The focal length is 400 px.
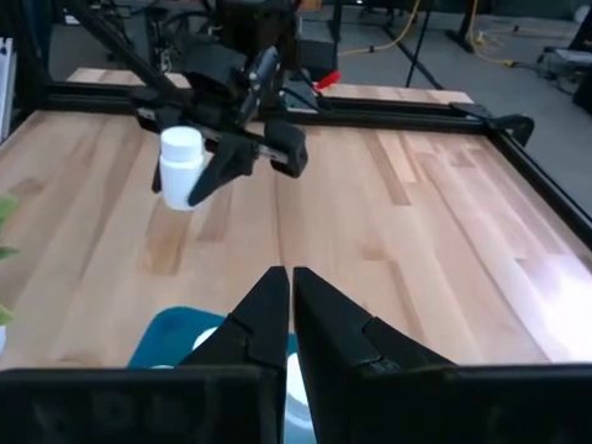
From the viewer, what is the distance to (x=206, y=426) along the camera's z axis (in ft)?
0.111

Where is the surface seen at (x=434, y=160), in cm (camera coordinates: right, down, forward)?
(19.8, -8.8, 59.6)

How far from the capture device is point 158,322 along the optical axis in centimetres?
25.5

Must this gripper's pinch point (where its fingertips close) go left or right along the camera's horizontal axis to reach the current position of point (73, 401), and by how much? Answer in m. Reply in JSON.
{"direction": "left", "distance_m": 0.019}

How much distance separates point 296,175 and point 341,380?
33.7cm

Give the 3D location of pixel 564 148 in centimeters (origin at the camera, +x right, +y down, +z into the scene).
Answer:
(166.2, -45.7, 262.9)

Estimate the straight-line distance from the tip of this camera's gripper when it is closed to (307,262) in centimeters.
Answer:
29.8

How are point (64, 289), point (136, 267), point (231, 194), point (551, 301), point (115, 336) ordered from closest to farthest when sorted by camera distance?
point (115, 336) → point (64, 289) → point (136, 267) → point (551, 301) → point (231, 194)

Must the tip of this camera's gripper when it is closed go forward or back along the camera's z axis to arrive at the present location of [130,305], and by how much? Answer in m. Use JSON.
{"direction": "forward", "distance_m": 0.229}

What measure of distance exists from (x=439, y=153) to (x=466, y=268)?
240mm

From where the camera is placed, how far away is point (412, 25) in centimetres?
432.8

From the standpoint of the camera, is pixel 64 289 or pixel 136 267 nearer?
pixel 64 289

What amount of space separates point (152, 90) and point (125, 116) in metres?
0.247

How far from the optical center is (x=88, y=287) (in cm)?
34.6

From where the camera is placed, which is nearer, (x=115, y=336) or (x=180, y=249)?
(x=115, y=336)

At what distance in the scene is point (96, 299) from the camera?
0.338 metres

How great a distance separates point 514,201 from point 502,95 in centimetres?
314.4

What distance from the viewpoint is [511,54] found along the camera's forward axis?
396.8cm

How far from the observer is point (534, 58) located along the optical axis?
12.975 ft

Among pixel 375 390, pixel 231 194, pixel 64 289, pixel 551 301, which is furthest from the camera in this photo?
pixel 231 194

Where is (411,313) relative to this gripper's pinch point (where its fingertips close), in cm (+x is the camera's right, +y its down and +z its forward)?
(10.3, 6.5, 26.4)

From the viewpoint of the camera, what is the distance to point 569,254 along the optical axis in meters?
0.466

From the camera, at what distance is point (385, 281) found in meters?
0.400

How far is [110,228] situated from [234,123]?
6.74 inches

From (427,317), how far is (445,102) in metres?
0.524

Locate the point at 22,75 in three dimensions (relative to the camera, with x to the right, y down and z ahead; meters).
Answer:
(-0.399, -0.214, 0.547)

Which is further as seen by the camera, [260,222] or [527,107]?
[527,107]
